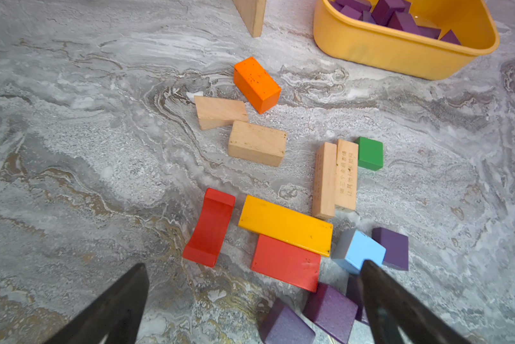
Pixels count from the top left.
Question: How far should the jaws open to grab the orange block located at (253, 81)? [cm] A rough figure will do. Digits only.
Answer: 4

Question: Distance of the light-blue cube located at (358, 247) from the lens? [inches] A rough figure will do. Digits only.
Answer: 8

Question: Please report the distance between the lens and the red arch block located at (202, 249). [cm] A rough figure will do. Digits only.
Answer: 18

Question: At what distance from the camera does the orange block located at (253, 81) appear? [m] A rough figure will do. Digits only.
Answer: 0.26

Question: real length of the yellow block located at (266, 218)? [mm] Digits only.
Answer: 89

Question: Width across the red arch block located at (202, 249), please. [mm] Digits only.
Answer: 28

